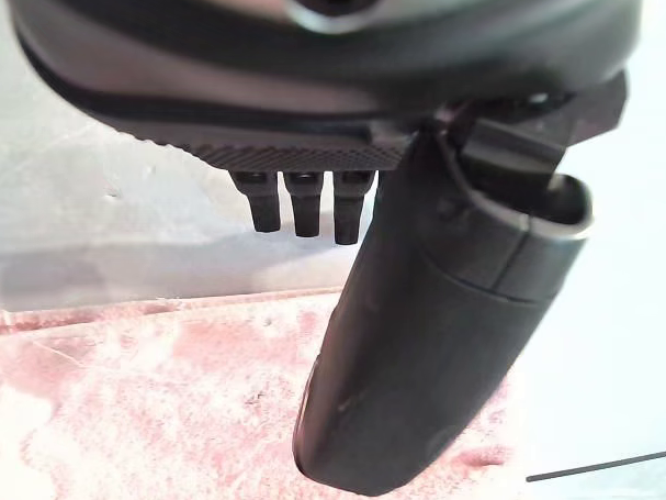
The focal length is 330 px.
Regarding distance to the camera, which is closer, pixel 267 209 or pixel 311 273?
pixel 267 209

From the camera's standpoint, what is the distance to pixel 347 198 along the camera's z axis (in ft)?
0.56

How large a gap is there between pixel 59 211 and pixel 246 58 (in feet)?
0.69

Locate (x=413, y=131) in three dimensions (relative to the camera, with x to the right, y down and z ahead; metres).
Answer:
(0.014, -0.021, 0.060)

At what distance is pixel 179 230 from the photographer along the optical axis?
20.9cm

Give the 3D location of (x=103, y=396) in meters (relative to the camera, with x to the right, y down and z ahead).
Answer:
(-0.121, 0.077, 0.173)

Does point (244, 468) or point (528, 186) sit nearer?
point (528, 186)

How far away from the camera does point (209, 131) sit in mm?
67

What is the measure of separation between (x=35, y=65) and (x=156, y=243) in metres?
0.15

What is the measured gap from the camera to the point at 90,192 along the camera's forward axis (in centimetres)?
20.0

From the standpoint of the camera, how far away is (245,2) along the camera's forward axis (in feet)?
0.15

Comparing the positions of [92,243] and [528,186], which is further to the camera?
[92,243]

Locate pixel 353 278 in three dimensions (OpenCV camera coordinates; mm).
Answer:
(4, 6, 68)

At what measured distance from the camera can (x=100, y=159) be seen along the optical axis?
0.649ft

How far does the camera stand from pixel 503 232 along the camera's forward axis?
4.8cm

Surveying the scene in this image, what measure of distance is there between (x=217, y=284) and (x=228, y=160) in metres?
0.14

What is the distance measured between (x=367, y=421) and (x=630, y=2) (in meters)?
0.08

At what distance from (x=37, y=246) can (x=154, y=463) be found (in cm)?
14.5

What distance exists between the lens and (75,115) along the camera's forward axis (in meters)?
0.19

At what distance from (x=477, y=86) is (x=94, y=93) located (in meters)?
0.07

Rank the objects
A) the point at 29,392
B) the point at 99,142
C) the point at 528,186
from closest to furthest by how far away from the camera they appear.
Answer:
the point at 528,186 → the point at 29,392 → the point at 99,142

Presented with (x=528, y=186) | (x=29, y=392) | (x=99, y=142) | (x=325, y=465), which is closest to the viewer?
(x=528, y=186)

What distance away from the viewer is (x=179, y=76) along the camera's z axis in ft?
0.18
